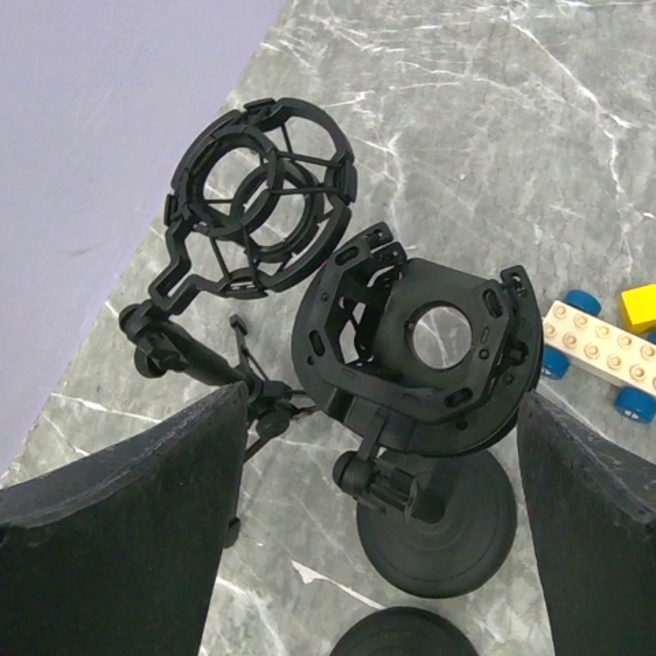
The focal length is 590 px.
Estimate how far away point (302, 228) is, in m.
0.281
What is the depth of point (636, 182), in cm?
46.6
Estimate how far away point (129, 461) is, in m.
0.093
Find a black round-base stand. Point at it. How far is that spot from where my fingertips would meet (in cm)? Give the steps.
Where the fingertips would meet: at (381, 401), depth ~ 14.9 cm
Black round-base stand: at (438, 559), depth ~ 38.6 cm
Forward = object depth - fingertip depth = 38.6 - 14.9 = 23.7 cm
Right of the fingertips ~ 2.7 cm
Down from the fingertips ~ 13.2 cm
Straight-line distance = sqrt(forward**2 + right**2 + down**2) = sqrt(23.7**2 + 2.7**2 + 13.2**2) = 27.3 cm
